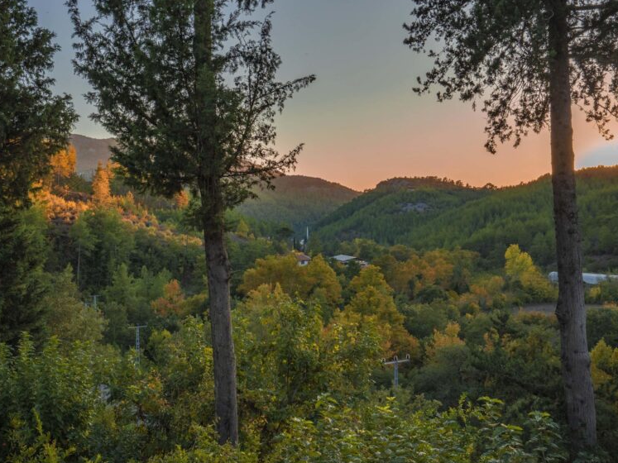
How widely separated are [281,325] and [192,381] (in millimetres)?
2099

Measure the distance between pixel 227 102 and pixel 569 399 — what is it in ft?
22.0

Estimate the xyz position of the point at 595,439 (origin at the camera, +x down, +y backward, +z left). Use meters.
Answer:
(3.04, -7.01, -4.15)

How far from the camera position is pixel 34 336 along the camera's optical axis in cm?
999

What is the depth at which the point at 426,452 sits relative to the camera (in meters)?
3.78

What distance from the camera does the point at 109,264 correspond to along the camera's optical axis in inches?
2358

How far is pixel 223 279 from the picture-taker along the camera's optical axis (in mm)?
6829

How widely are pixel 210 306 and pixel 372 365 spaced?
434cm

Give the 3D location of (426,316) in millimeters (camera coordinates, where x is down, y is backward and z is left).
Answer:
(7469, -40913, -10182)

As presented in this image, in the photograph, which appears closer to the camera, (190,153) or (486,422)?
(486,422)

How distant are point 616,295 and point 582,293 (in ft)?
159

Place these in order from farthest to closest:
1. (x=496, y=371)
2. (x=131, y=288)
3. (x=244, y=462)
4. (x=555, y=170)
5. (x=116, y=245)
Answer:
(x=116, y=245), (x=131, y=288), (x=496, y=371), (x=555, y=170), (x=244, y=462)

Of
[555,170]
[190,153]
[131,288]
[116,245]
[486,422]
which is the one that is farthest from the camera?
[116,245]

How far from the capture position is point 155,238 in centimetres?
7430

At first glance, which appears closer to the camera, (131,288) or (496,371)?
(496,371)

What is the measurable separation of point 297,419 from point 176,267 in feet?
230

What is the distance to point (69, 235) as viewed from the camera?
6051cm

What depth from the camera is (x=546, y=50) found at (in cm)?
674

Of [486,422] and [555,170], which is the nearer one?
[486,422]

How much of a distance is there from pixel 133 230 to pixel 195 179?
73.1 metres

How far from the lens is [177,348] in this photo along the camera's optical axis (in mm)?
8814

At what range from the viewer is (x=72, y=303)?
19.7 metres

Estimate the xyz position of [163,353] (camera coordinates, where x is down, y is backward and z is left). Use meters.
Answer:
(2.52, -9.10, 3.02)
